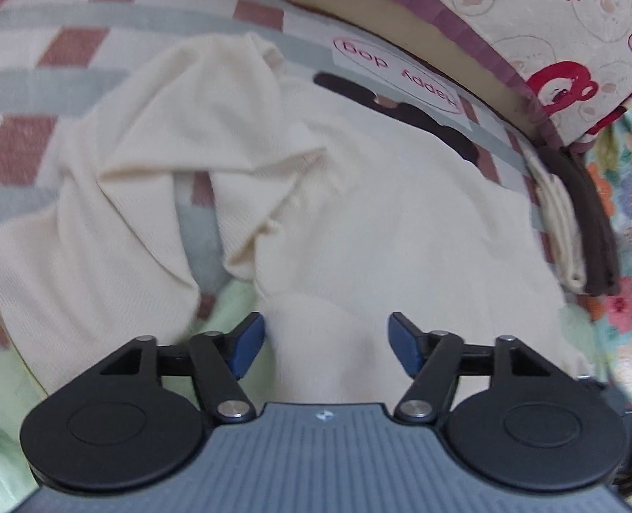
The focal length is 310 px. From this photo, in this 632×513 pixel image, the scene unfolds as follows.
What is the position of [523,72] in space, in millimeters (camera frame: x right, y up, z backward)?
(441, 387, -457)

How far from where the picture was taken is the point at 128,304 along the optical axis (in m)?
0.164

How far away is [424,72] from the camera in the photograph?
1.529 feet

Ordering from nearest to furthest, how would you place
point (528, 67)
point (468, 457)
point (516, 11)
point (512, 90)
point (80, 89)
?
point (468, 457), point (80, 89), point (516, 11), point (528, 67), point (512, 90)

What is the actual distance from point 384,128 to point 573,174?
0.524 meters

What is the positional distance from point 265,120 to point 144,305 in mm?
173

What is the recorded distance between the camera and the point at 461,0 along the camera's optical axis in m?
0.331

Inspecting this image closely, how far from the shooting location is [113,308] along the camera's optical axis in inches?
6.25

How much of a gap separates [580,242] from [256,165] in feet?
2.094

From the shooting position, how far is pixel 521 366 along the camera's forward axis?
0.077 meters

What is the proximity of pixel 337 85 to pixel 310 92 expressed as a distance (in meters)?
0.066

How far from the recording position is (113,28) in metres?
0.212

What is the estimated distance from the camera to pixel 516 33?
36.9 cm

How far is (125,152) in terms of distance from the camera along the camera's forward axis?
18.8 cm

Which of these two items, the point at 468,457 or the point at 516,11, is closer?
the point at 468,457

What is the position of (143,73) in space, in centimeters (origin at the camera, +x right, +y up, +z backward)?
(-15.7, 16.1, -20.9)

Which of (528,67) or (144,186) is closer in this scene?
(144,186)
